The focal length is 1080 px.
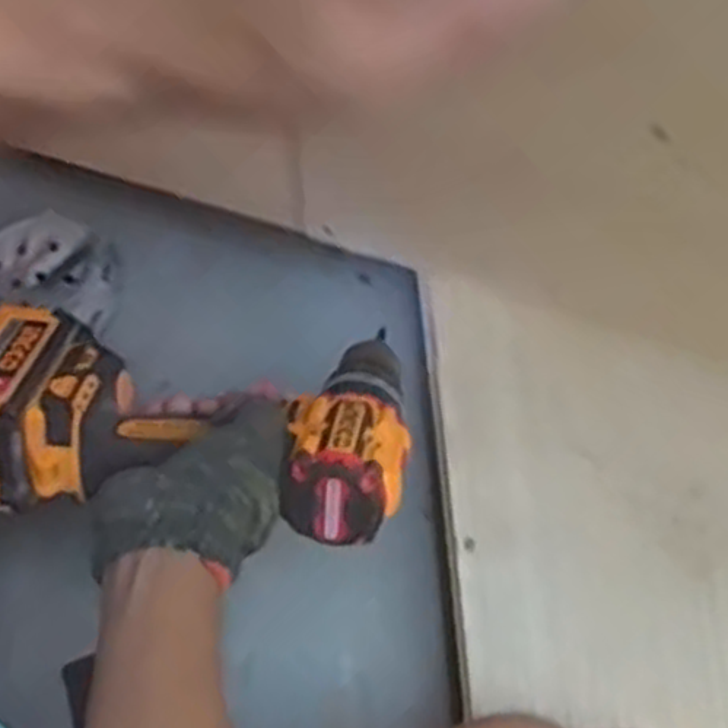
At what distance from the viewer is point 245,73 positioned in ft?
0.861

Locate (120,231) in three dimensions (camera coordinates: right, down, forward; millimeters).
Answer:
(-191, -104, 838)

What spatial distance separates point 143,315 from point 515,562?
0.349m

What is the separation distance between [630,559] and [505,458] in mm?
100

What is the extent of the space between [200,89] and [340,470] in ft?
1.063

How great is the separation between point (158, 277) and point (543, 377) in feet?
1.036

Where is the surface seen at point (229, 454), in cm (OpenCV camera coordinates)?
(-7.0, 4.7, 56.0)

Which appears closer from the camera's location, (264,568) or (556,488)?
(556,488)

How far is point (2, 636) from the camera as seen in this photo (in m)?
0.757

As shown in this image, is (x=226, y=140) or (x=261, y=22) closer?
(x=261, y=22)

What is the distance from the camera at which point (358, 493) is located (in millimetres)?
566

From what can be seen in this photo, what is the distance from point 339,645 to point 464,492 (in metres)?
0.163

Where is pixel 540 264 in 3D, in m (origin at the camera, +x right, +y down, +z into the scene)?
(0.113, -0.064, 0.699)

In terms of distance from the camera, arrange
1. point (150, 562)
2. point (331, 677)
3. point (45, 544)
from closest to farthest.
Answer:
point (150, 562) → point (331, 677) → point (45, 544)

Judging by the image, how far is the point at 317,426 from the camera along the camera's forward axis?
0.597 metres

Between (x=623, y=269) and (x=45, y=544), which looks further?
(x=45, y=544)

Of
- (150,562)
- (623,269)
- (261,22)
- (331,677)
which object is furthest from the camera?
(331,677)

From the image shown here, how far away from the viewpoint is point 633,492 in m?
0.707

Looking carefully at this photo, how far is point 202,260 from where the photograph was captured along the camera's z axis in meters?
0.840

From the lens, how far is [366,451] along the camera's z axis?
0.581 meters

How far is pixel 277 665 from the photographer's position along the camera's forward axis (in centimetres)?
79.8

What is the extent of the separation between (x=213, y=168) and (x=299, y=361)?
0.165 meters

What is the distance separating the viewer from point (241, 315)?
2.768 feet
